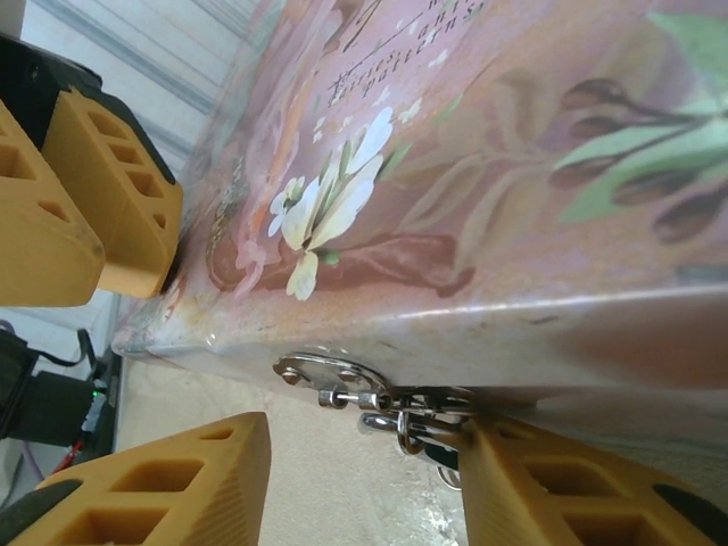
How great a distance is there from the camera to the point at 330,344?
2.40 inches

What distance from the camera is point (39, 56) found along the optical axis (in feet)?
0.429

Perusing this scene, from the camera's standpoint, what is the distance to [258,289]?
3.14 inches

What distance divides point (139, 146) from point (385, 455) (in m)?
0.130

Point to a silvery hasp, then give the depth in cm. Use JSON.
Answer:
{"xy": [333, 374], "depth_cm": 6.9}

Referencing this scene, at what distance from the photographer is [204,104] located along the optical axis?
643 mm

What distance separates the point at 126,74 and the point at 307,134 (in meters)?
0.630

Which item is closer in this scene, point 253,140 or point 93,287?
point 93,287

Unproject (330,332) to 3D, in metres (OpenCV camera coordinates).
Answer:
(-0.004, 0.008, 0.060)

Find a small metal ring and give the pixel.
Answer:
(451, 473)

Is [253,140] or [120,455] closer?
[120,455]

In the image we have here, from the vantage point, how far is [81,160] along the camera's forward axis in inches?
4.98

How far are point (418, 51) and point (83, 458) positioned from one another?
1.571 feet

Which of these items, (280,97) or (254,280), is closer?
(254,280)

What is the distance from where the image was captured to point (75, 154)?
0.417 ft

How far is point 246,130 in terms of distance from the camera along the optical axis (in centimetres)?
13.2

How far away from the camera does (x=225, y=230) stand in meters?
0.106

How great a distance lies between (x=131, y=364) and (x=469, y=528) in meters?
0.449

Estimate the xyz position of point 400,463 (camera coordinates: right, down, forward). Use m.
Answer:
(0.013, 0.063, 0.146)
